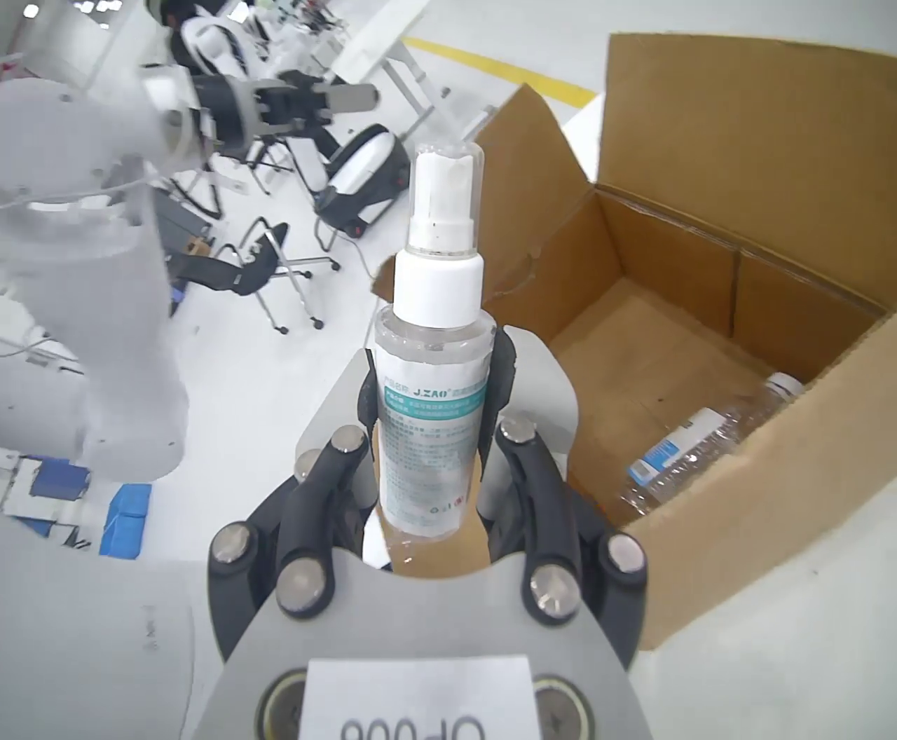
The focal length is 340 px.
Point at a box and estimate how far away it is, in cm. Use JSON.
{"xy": [730, 247], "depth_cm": 23.0}
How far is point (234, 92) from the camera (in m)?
0.25
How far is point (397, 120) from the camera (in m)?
2.56
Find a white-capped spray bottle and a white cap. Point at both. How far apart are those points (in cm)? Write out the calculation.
White-capped spray bottle: pixel (434, 335), depth ~ 9.5 cm
White cap: pixel (440, 265), depth ~ 8.8 cm
Gap in the image plane ~ 1.8 cm
Depth gap = 9.5 - 8.8 = 0.7 cm
Straight-line distance = sqrt(gap in the image plane**2 + depth gap**2) = sqrt(1.8**2 + 0.7**2) = 1.9 cm
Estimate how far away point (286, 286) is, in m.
2.71
